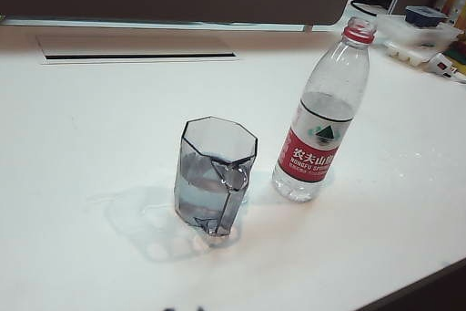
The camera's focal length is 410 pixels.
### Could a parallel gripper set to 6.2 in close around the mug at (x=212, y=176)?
yes

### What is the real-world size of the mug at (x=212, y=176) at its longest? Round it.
5 in

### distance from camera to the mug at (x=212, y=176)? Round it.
16 in

